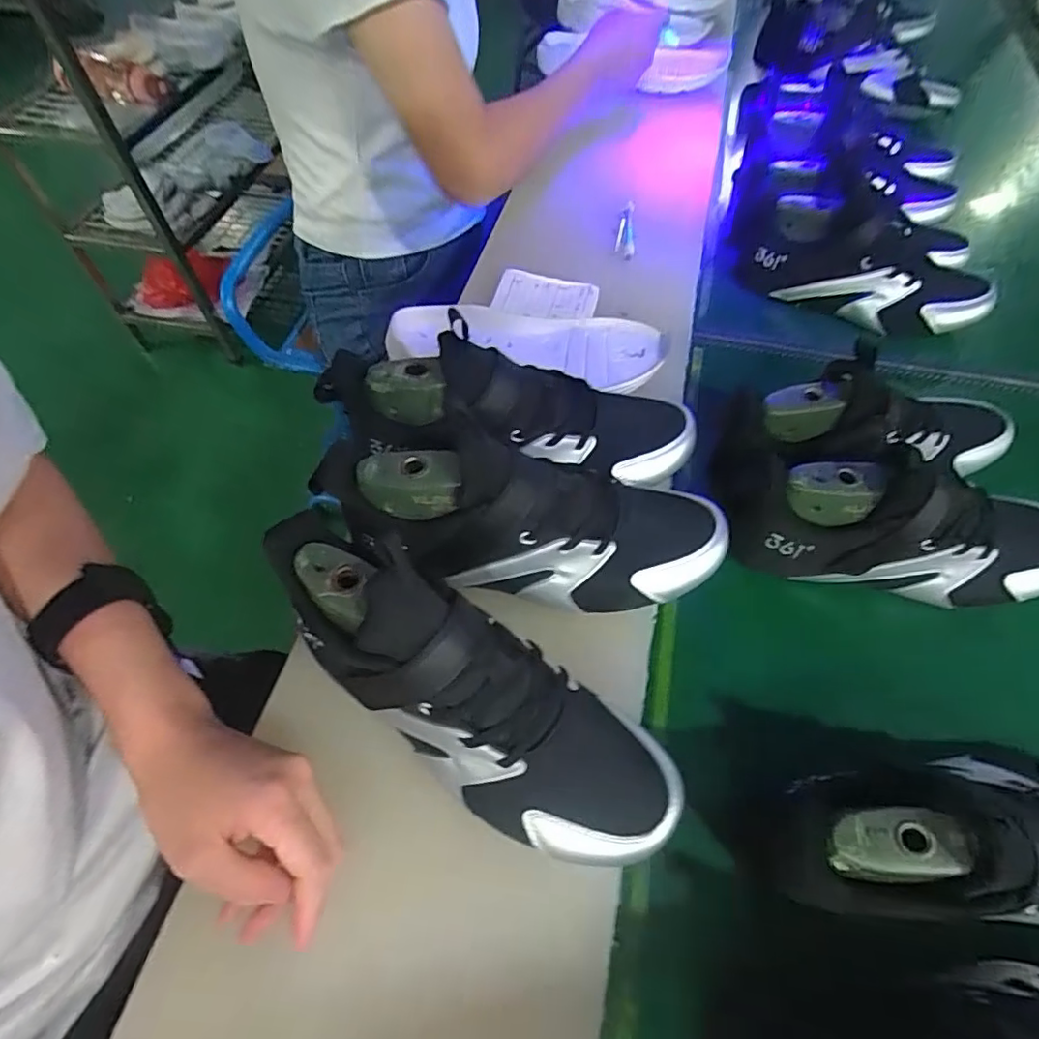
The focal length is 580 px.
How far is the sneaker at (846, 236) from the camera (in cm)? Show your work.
Edges: (728, 209), (997, 298)
Actual size parallel to the image plane ≈ 30.1 cm
Apparent size = √((997 - 728)² + (298 - 209)²) = 283 px
Distance from the camera = focal length · actual size / apparent size = 580 · 30.1 / 283 = 61.7 cm
